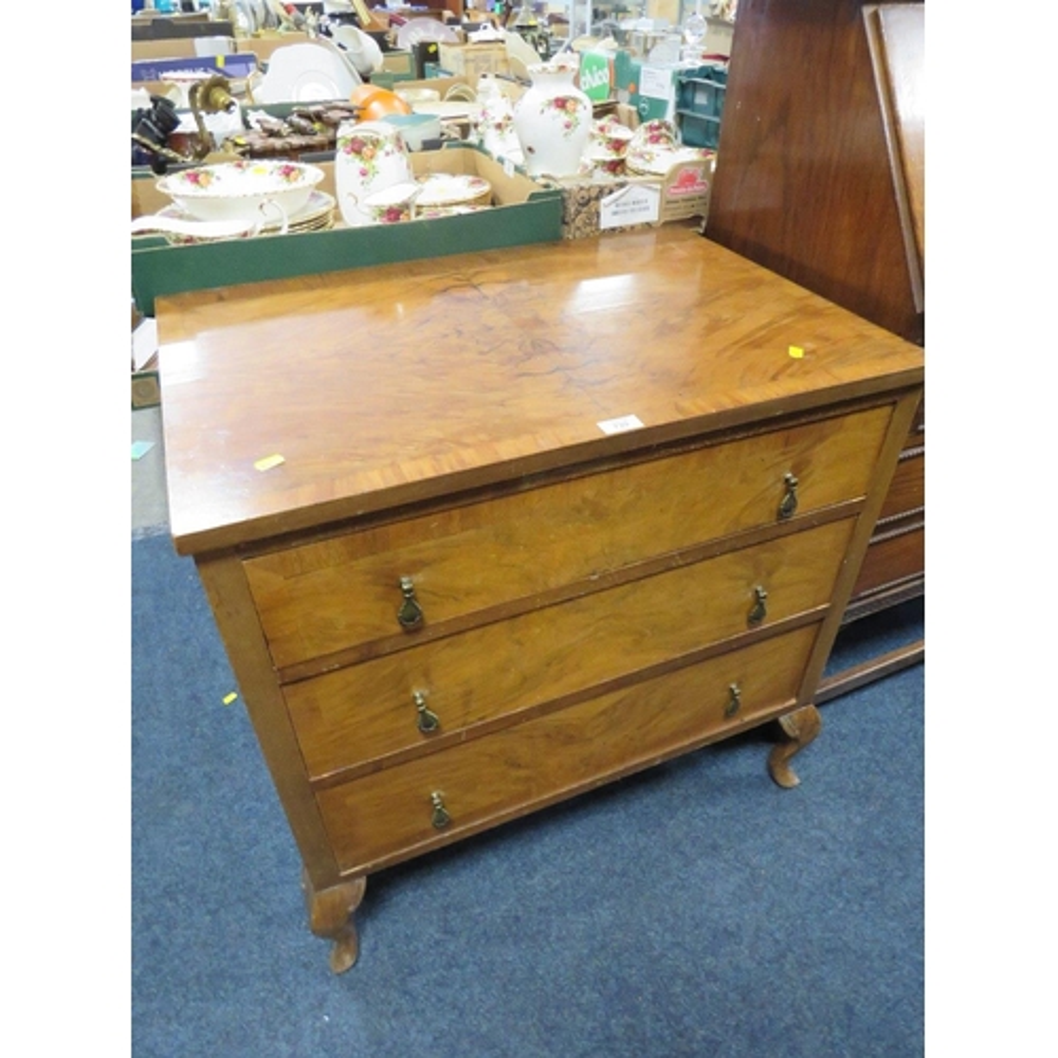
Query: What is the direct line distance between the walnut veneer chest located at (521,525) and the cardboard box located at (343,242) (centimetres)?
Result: Best guess: 47.9 centimetres.
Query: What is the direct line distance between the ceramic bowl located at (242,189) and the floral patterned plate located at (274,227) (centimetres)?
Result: Best guess: 7.5 centimetres.
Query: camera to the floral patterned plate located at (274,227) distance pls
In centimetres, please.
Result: The floral patterned plate located at (274,227) sits about 130.0 centimetres away.
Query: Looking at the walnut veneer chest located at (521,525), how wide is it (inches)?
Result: It measures about 31.0 inches.
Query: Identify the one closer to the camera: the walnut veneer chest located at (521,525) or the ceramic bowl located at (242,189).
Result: The walnut veneer chest is nearer.
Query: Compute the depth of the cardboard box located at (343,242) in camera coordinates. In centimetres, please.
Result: Estimated at 124.5 centimetres.
